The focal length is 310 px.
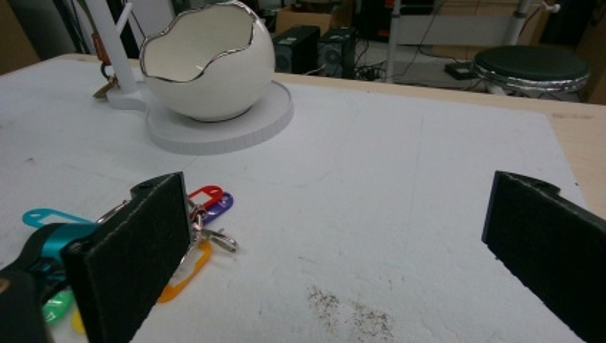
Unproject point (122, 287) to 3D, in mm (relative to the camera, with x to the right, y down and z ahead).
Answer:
(-36, 23, 61)

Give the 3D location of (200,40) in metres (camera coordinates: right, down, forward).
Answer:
(-0.117, -0.149, 0.354)

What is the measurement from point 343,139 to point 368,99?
0.314 feet

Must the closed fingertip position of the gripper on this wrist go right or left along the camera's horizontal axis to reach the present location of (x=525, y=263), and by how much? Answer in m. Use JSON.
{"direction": "right", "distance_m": 0.049}

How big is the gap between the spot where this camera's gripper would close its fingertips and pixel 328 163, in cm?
17.2

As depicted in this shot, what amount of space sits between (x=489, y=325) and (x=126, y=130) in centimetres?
37.6

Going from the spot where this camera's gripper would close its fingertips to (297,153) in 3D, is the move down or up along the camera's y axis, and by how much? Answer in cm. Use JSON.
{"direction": "up", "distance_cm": 2.3}

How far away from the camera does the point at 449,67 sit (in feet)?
6.719

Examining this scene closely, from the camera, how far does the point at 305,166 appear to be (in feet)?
0.926

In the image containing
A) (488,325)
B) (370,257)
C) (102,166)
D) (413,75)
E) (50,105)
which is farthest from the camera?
(413,75)

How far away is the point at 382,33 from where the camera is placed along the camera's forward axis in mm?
2689

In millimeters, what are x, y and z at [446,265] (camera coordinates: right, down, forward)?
(90, 59, 194)

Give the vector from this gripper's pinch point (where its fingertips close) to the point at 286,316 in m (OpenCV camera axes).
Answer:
(-0.018, 0.075, 0.061)

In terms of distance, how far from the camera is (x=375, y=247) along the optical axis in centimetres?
20.8

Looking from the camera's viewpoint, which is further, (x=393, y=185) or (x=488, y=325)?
(x=393, y=185)

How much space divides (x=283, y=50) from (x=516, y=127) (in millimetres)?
1425

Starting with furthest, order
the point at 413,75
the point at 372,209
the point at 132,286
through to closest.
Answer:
the point at 413,75
the point at 372,209
the point at 132,286

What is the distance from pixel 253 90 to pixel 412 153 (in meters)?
0.164

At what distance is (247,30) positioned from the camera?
0.325 m

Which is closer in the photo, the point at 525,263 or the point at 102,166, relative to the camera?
the point at 525,263

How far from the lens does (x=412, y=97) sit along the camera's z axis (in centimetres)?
37.7

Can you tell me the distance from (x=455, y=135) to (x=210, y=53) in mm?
283

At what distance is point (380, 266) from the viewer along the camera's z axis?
0.642 ft

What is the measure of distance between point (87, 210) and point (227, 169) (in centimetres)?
11.6

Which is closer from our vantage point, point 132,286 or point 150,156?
point 132,286

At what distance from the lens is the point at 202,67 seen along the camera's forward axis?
1.190 feet

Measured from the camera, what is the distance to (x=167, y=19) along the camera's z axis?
2.225 meters
